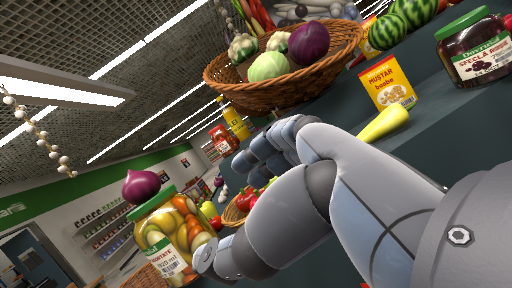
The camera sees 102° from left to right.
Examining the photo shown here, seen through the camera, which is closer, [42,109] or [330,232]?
[330,232]

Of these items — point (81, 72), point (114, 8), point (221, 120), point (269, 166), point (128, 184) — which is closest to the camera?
point (269, 166)

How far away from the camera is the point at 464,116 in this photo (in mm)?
382

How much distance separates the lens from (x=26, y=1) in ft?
5.99

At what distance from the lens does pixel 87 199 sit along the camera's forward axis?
21.122ft

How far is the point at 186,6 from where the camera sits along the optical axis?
304.5cm

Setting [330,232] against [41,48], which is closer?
[330,232]

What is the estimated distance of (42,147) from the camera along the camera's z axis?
4262mm

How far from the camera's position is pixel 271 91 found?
1.999ft

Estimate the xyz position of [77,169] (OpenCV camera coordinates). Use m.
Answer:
(-5.798, 0.828, 6.754)

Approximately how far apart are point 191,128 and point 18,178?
9043 millimetres

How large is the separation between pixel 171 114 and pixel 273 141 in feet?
28.02

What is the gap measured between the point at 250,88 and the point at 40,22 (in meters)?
2.80

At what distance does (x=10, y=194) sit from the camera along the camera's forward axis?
479.6 cm

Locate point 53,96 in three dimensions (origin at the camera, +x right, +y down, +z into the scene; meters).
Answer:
(-1.147, -0.269, 1.178)

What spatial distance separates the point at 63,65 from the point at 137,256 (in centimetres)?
538.3

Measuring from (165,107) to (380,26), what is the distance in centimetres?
684.7

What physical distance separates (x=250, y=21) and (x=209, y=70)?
2074 mm

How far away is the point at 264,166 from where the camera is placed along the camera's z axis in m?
0.17

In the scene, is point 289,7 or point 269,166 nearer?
point 269,166

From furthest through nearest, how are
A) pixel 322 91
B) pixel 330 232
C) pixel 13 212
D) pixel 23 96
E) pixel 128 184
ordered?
pixel 13 212 > pixel 23 96 > pixel 322 91 > pixel 128 184 > pixel 330 232

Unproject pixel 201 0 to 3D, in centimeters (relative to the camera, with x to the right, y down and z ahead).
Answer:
(-79.9, -210.3, 304.8)

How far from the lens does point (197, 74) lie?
586.3 centimetres
